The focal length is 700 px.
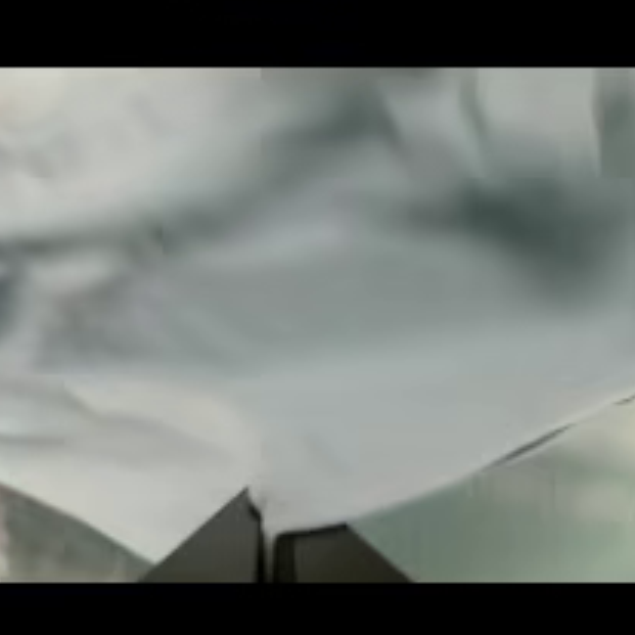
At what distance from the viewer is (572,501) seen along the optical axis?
12.64 inches

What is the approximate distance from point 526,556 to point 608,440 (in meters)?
0.067

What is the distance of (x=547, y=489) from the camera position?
0.327m

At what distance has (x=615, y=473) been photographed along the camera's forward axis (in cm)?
31.2

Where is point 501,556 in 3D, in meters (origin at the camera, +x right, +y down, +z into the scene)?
(0.087, 0.114, 0.336)

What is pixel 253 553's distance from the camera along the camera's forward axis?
0.474 ft

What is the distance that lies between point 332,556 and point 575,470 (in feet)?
0.705

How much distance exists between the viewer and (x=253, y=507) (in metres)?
0.170

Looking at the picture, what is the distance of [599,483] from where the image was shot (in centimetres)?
31.6

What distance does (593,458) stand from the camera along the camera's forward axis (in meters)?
0.317

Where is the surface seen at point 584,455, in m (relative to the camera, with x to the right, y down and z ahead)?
(0.118, 0.062, 0.320)

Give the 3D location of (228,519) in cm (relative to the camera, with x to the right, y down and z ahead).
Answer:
(-2.0, 4.7, 15.8)

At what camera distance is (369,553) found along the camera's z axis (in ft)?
0.468

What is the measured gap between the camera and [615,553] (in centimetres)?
31.0

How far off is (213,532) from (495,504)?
0.724ft
